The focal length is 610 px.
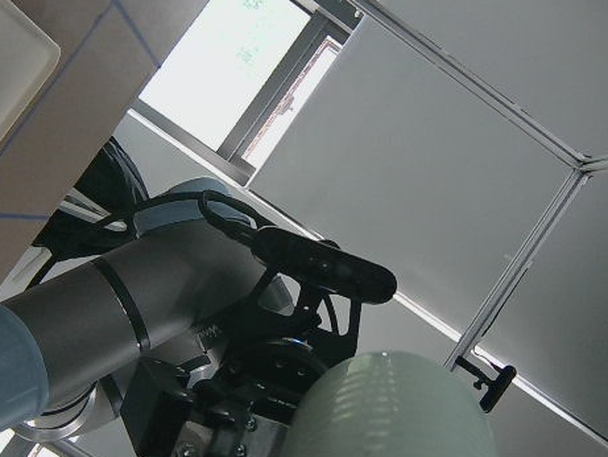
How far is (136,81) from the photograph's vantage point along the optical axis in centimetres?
127.2

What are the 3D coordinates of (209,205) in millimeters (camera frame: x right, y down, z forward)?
(-67, -16, 438)

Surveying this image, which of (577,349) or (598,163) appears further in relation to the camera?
(577,349)

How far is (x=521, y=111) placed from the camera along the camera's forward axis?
1400mm

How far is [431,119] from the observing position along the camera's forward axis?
9.028ft

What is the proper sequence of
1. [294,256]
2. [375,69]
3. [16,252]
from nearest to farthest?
[294,256], [16,252], [375,69]

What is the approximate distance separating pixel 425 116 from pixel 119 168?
54.04 inches

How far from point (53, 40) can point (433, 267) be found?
2175mm

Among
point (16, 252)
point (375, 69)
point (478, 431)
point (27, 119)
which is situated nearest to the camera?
point (478, 431)

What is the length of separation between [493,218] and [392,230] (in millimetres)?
477

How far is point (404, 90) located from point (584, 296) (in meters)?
1.297

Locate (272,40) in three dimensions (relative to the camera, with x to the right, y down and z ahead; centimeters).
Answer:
(-14.4, -86.5, 283.7)

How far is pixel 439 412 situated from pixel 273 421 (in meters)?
0.094

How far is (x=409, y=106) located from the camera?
2.747 m

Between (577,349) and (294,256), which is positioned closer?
(294,256)

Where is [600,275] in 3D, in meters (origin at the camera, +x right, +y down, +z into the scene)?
(1.414, 0.223, 2.840)

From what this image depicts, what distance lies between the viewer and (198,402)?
254 mm

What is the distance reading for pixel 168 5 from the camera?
1.152m

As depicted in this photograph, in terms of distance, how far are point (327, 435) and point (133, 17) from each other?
1003 mm

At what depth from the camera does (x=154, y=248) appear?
1.442 feet

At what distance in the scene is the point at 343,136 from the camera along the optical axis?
9.003 feet

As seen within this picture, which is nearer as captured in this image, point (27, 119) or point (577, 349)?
point (27, 119)

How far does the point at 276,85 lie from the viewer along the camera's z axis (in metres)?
2.829
